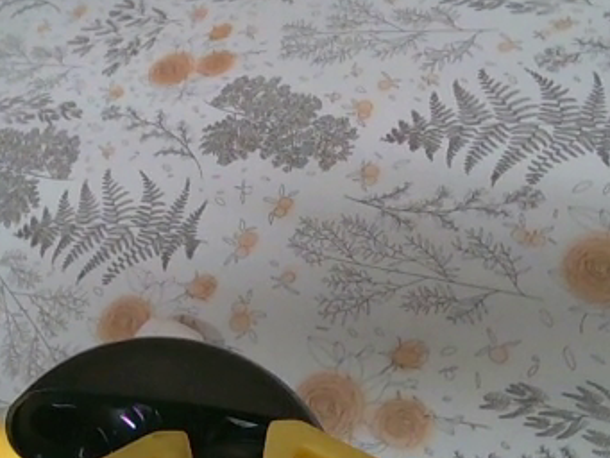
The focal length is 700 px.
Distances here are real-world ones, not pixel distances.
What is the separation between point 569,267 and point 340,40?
0.255 meters

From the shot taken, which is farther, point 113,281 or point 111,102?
point 111,102

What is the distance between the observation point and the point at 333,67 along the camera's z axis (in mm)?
547

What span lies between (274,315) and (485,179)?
0.160 metres

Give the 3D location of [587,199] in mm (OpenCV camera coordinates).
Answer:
(167, -18, 440)

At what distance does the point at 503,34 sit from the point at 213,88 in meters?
0.224

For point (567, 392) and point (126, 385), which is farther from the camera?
point (567, 392)

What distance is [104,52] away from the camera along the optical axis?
2.049 feet

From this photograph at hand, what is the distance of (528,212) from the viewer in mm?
443

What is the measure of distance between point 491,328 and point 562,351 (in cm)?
3.8

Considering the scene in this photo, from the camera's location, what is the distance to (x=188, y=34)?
0.611m

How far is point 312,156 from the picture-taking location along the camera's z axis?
1.650 ft

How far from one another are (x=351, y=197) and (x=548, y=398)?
172 mm

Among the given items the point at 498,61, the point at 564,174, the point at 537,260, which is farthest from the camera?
the point at 498,61

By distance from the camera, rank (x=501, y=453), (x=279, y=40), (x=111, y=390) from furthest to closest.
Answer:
(x=279, y=40)
(x=501, y=453)
(x=111, y=390)

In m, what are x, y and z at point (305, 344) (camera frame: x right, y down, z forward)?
(-0.001, 0.069, 0.425)

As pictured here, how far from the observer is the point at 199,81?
1.881 feet

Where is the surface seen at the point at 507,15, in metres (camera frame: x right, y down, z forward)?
(0.150, -0.160, 0.537)

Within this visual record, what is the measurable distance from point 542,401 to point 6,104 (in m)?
0.505

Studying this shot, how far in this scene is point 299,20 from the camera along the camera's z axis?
0.586 metres

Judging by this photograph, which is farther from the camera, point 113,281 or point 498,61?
point 498,61

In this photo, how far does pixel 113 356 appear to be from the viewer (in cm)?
10.3

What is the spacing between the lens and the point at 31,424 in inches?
3.97
